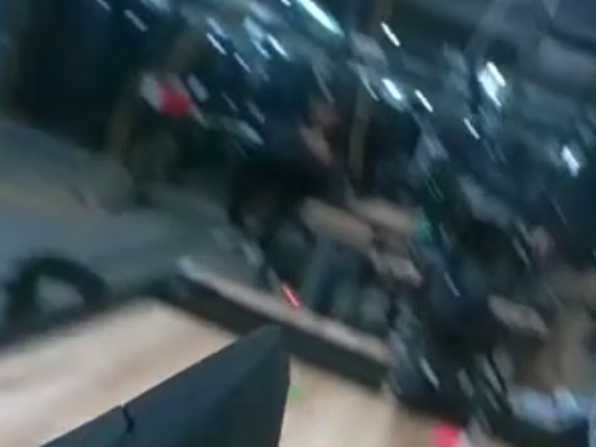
Depth reading at point [172, 88]? Reply in plain English. Point [172, 88] appears at a camera distance of 4.82 metres.
What is the direct line distance between point [475, 52] and point [172, 88]? Reply in plain English. Point [475, 52] and point [172, 88] sit about 2.15 metres from each other.
What's the range from the camera to point [222, 12]? Reply in plain English. The depth of point [222, 12] is 4.65 metres.
